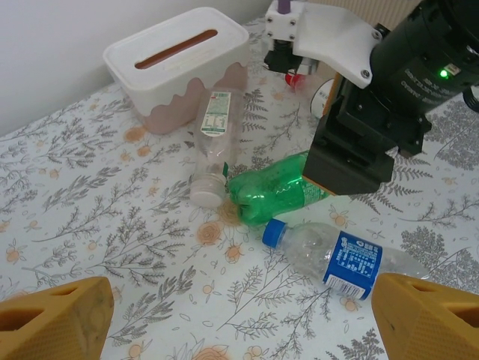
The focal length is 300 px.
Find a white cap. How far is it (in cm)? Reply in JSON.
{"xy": [206, 190], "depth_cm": 33.7}
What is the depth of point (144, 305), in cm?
31.2
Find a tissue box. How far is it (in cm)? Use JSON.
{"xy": [195, 52], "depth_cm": 40.1}
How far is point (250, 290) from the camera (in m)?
0.315
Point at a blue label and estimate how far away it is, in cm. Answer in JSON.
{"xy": [353, 268], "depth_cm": 26.9}
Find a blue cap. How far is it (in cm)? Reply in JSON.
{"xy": [275, 229], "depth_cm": 31.1}
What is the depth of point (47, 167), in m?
0.417
